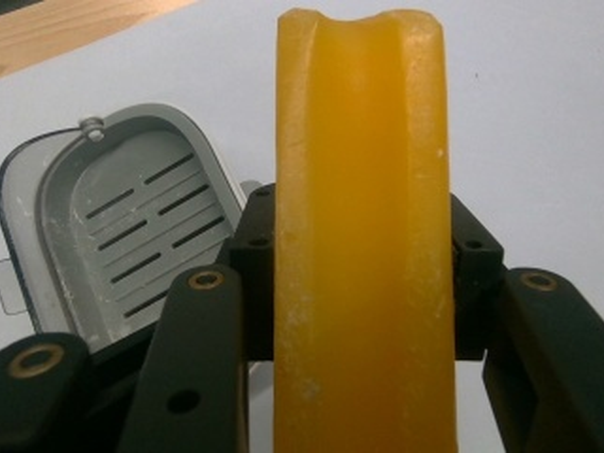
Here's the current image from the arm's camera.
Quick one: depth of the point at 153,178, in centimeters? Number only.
18.3
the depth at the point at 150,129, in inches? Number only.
7.3
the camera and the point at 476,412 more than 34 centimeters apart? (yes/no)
no
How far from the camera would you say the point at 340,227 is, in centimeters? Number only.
7.2
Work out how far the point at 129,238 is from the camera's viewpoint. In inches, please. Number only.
7.1
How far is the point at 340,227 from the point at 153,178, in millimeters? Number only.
134
